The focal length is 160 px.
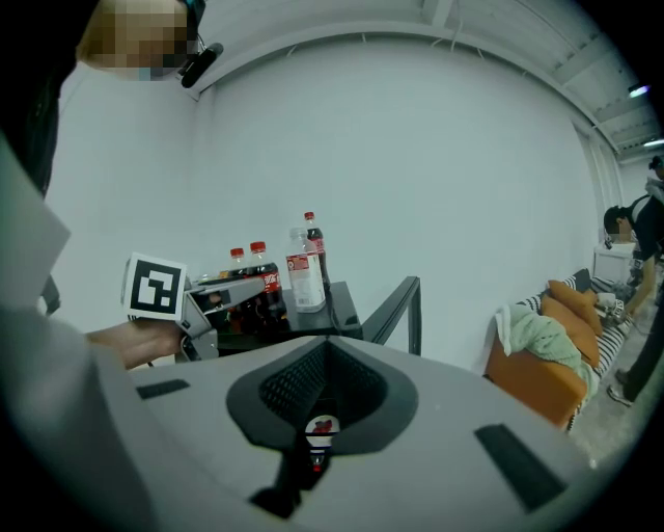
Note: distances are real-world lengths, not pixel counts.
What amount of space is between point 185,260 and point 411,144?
56.69 inches

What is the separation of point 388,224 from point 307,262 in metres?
0.570

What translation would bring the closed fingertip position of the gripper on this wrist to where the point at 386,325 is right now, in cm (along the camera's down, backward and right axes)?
(4.8, -12.3, 9.4)

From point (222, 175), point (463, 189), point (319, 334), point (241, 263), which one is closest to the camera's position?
point (319, 334)

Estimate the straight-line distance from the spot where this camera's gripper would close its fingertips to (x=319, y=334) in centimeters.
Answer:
15.4

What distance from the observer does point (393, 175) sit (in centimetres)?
70.5

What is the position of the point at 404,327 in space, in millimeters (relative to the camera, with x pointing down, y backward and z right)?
(223, -476, 245)

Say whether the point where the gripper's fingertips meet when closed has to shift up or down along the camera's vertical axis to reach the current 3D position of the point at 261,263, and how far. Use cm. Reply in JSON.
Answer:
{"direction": "up", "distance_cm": 4.9}

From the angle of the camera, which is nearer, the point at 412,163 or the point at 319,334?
the point at 319,334

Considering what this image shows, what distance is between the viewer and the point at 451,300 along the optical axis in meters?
0.719

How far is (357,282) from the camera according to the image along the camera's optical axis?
783 mm

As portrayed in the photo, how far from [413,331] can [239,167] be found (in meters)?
1.221

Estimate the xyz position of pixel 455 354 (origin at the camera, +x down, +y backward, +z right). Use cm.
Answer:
(57.8, -73.2, 77.2)

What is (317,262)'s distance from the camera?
0.337 metres

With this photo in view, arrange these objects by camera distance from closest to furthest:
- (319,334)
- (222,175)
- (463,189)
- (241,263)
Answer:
1. (319,334)
2. (241,263)
3. (463,189)
4. (222,175)

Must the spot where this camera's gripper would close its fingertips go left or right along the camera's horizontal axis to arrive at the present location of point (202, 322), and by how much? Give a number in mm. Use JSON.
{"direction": "left", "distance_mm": 146}

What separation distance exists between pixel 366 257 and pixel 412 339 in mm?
424

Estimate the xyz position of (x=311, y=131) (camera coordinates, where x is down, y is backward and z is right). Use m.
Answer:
(-0.731, -0.733, -0.108)

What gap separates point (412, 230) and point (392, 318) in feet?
2.011

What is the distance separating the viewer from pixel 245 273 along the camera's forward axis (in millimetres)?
317

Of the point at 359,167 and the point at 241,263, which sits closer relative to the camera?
the point at 241,263

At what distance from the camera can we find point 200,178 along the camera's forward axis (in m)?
0.827

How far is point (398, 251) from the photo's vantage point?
0.744 metres

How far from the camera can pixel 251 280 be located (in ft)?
0.755

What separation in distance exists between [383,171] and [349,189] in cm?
19.9

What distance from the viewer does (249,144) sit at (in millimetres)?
780
